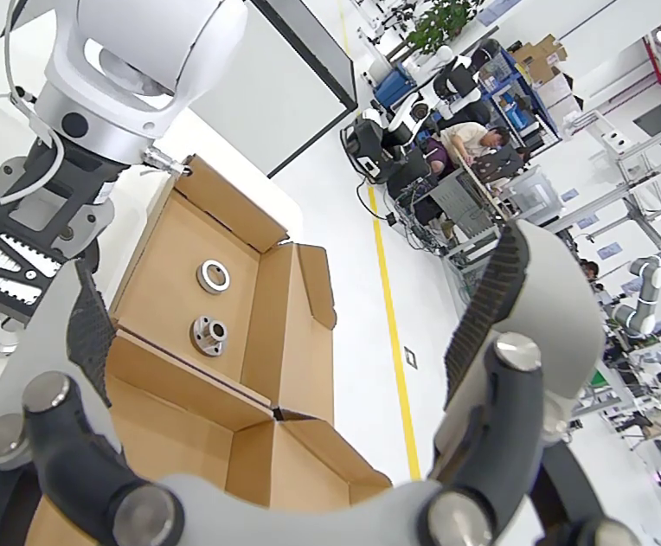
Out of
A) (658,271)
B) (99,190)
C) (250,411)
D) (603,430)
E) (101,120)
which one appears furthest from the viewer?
(603,430)

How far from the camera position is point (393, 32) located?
555.2 cm

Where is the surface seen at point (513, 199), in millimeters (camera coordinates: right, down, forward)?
(1964, -796, 4558)

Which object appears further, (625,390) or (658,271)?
(625,390)

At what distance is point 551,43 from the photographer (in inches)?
170.16

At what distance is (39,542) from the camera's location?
0.318 m

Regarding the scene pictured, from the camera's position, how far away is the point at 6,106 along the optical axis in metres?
0.463

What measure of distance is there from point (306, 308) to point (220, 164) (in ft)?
1.028

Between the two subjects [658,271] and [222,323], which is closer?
[222,323]

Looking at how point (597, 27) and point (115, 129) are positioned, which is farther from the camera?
point (597, 27)

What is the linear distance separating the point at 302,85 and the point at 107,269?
2.340 feet

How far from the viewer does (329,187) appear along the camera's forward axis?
306.2cm

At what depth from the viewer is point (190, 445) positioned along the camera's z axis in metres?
0.462

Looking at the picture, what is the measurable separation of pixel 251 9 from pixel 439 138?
3.918 m

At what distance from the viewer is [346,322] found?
2333 mm

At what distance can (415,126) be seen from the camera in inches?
155.72

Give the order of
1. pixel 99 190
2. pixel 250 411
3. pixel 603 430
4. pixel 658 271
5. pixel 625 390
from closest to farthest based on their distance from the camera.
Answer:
pixel 99 190 → pixel 250 411 → pixel 658 271 → pixel 625 390 → pixel 603 430

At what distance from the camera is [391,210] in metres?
3.829

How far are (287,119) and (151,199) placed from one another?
0.580 metres

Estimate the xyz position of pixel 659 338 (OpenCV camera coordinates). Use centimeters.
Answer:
(295.0, 59.8, 381.6)

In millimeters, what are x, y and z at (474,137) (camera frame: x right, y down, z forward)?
(1520, -1455, 4433)

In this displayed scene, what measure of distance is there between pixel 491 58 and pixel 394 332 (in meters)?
3.167

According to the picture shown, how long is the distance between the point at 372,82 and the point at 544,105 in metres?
2.016
